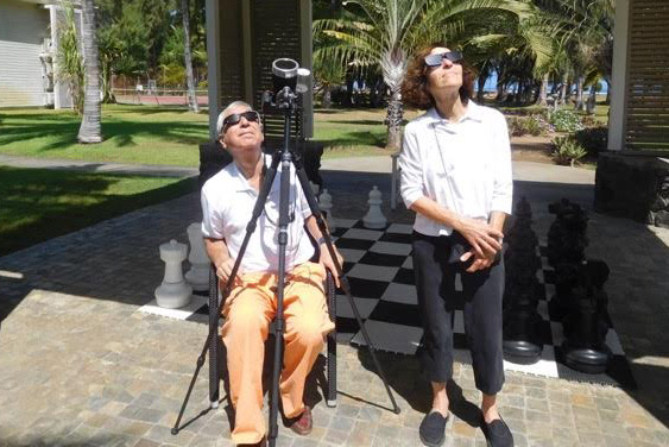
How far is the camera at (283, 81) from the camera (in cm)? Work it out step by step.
Edges: (276, 58), (276, 106)
Physical span ≈ 21.0 cm
Span in pixels = 106 − 58 = 48 px
Focal length ≈ 580 px
Depth = focal length × physical span ÷ span in pixels = 580 × 21.0 ÷ 48 = 253.8 cm
